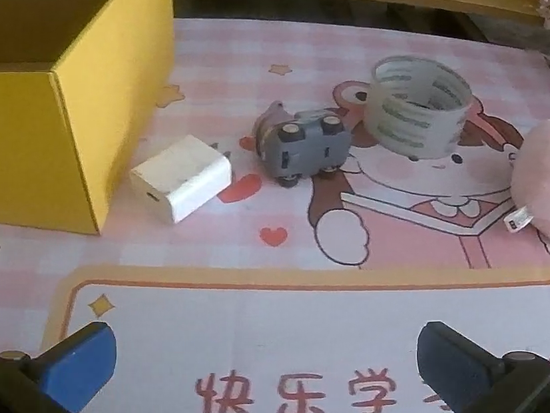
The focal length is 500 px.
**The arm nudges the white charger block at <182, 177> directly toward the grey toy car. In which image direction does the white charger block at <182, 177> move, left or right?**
right

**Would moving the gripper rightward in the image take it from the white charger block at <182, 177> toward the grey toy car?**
yes

